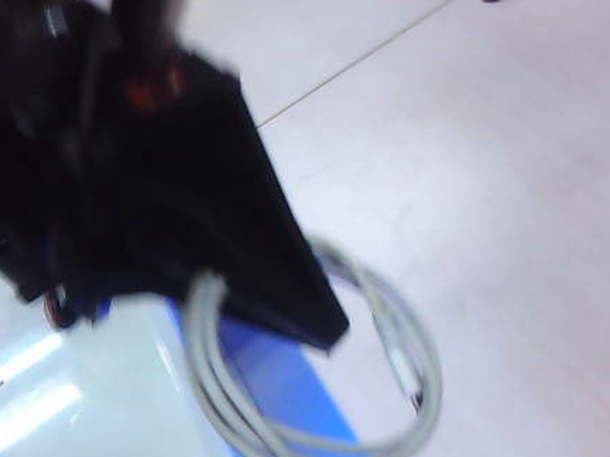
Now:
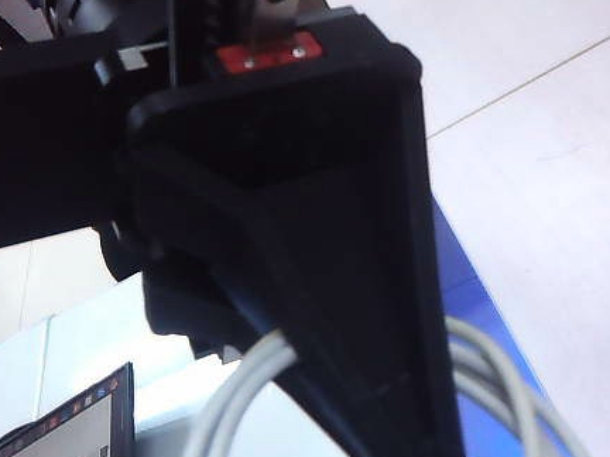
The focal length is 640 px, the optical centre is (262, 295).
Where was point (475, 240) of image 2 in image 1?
hidden
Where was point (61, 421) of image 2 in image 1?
out of view
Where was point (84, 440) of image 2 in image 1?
out of view
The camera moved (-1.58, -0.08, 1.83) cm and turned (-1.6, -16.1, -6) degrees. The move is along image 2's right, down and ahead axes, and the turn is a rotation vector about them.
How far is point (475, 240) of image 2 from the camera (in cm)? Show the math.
In image 1: hidden, so can't triangulate
Depth by eye ≈ 45.7 cm
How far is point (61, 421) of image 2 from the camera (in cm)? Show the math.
In image 1: out of view, so can't triangulate
Depth by eye ≈ 50.5 cm
